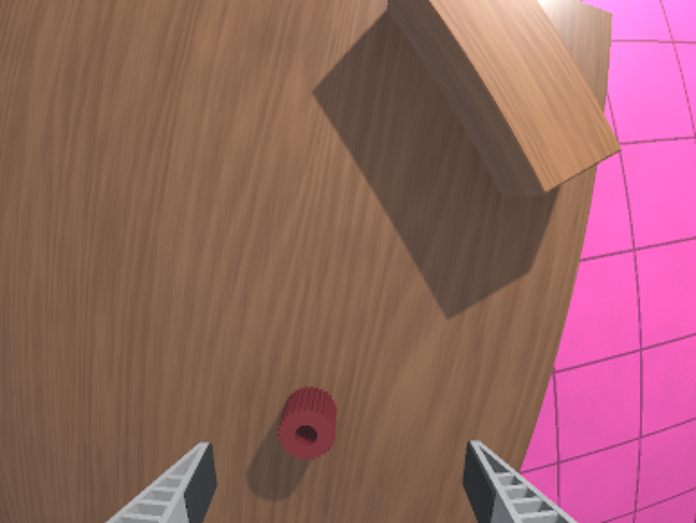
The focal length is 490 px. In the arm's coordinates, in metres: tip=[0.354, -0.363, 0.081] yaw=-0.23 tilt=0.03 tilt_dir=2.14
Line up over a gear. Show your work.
Gear: pixel (314, 413)
Where the gripper would land: (342, 409)
Error right in the picture ~ -0.009 m
Error up in the picture ~ 0.008 m
Picture right, in the arm's axes = (cos(yaw), sin(yaw)) = (cos(-0.23), sin(-0.23)) = (0.974, -0.228)
Picture up, in the arm's axes = (-sin(yaw), cos(yaw)) = (0.228, 0.974)
Move = error right * picture right + error up * picture up = -0.009 * (0.974, -0.228) + 0.008 * (0.228, 0.974) = (-0.007, 0.010) m
New position = tip + move = (0.354, -0.363) + (-0.007, 0.010) = (0.347, -0.353) m
Length of the move = sqrt((-0.007)**2 + 0.010**2) = 0.012 m
Lined up before moving (within 0.02 m)? 0.012 < 0.02, so yes
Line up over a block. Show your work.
Block: pixel (500, 64)
Where the gripper would land: (342, 409)
Error right in the picture ~ 0.047 m
Error up in the picture ~ 0.123 m
Picture right, in the arm's axes = (cos(yaw), sin(yaw)) = (cos(-0.23), sin(-0.23)) = (0.974, -0.228)
Picture up, in the arm's axes = (-sin(yaw), cos(yaw)) = (0.228, 0.974)
Move = error right * picture right + error up * picture up = 0.047 * (0.974, -0.228) + 0.123 * (0.228, 0.974) = (0.074, 0.109) m
New position = tip + move = (0.354, -0.363) + (0.074, 0.109) = (0.428, -0.254) m
Length of the move = sqrt(0.074**2 + 0.109**2) = 0.132 m
Lined up before moving (within 0.02 m)? 0.132 >= 0.02, so no
